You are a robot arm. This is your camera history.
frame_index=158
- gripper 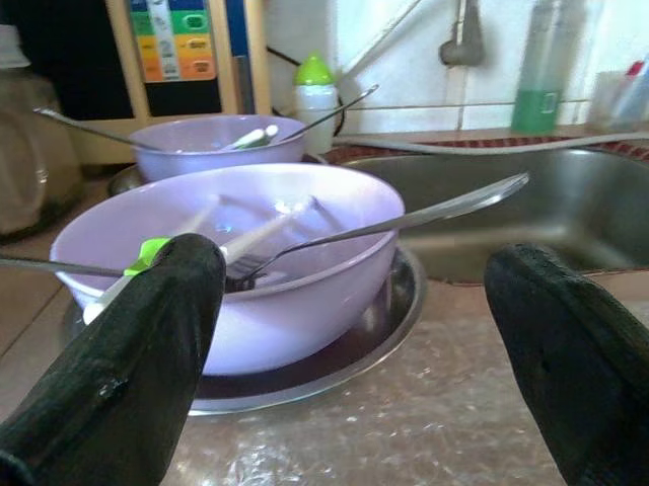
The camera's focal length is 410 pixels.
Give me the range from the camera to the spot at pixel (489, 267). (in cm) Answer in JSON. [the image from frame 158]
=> {"result_cm": 9.8}
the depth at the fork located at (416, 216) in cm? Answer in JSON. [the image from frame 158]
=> {"result_cm": 16.2}
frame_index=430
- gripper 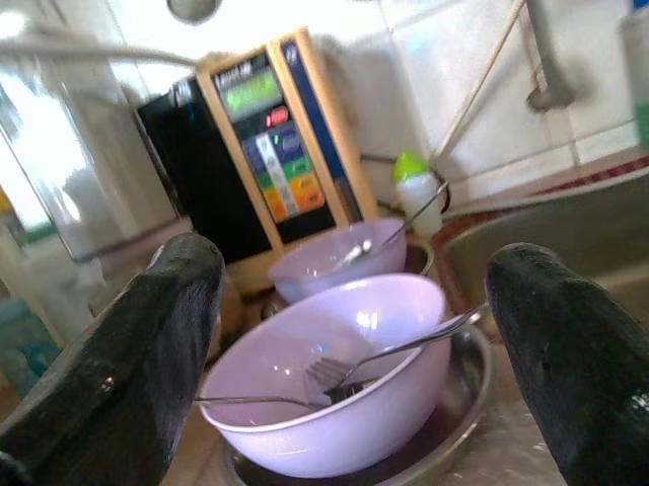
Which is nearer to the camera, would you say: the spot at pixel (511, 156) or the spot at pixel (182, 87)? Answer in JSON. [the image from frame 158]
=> {"result": "spot at pixel (182, 87)"}
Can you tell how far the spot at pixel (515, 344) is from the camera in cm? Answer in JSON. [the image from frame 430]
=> {"result_cm": 8.7}
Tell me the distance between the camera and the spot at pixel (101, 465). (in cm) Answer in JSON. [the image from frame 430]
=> {"result_cm": 5.7}
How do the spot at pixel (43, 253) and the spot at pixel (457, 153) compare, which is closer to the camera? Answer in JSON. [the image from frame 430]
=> {"result": "spot at pixel (43, 253)"}
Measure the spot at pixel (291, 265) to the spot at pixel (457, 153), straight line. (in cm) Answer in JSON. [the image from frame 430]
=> {"result_cm": 32.8}
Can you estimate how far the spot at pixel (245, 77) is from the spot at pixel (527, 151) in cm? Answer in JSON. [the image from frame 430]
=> {"result_cm": 41.6}
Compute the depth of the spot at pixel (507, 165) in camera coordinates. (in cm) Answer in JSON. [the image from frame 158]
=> {"result_cm": 55.8}
